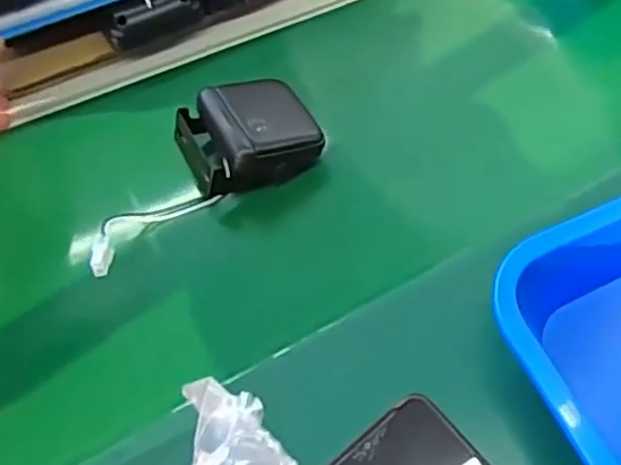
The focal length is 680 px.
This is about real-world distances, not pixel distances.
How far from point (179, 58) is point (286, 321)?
8.86 inches

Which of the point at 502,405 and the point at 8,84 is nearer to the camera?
the point at 502,405

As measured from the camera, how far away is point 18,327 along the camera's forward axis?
0.484m

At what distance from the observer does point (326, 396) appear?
1.315ft

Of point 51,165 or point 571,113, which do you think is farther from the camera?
point 51,165

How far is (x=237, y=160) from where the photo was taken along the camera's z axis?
0.426 metres

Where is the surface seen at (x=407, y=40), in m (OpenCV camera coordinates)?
(0.079, -0.158, 0.540)

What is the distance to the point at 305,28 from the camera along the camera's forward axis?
22.36 inches

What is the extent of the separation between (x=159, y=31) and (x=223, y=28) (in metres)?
0.051

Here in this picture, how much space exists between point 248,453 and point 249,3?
38.1cm

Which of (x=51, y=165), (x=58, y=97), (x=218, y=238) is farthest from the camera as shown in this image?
(x=51, y=165)

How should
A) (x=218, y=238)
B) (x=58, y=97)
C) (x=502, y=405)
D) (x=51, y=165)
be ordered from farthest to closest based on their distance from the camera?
1. (x=51, y=165)
2. (x=58, y=97)
3. (x=218, y=238)
4. (x=502, y=405)

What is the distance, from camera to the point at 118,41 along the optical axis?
1.661 feet

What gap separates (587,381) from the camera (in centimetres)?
37.2

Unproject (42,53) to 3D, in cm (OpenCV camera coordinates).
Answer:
(-19.1, -13.1, 51.4)

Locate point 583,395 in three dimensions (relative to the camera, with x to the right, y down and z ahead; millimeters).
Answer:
(149, 89, 366)

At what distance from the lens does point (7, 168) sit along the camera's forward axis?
20.91 inches

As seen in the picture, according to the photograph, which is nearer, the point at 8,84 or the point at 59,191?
the point at 8,84

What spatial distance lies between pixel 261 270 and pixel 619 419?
232mm

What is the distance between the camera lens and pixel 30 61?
1.697 feet

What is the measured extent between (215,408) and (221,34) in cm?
33.8

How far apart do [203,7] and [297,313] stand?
24.3 cm

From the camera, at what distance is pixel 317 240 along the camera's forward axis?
1.577 feet
